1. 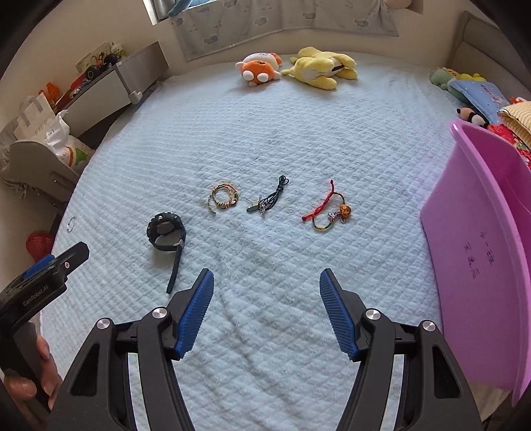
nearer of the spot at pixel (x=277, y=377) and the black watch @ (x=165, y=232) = spot at pixel (x=277, y=377)
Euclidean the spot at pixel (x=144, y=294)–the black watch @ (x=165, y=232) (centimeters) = 11.8
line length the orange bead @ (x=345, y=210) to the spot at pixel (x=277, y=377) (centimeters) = 26.3
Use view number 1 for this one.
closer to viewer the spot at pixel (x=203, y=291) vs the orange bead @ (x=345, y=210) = spot at pixel (x=203, y=291)
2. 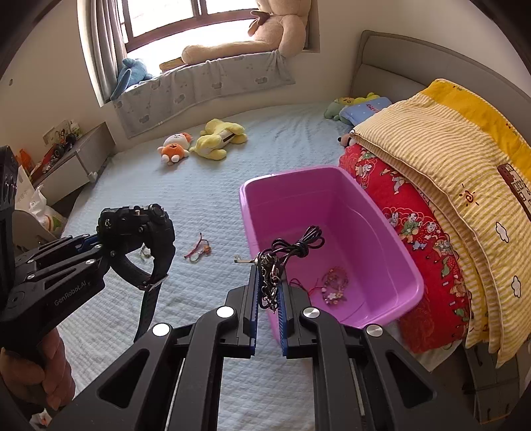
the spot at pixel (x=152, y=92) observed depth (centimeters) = 89.5
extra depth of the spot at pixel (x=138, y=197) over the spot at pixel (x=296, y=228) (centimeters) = 16.1
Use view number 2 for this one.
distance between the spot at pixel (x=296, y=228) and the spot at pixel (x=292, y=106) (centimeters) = 101.2
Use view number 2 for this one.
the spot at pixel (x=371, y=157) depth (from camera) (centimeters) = 47.5
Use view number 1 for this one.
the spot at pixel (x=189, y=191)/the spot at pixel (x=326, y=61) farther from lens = spot at pixel (x=326, y=61)
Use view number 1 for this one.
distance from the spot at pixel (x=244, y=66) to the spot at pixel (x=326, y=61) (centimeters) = 27.2
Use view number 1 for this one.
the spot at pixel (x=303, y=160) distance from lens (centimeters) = 38.0
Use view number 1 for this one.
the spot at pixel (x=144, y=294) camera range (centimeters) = 28.9
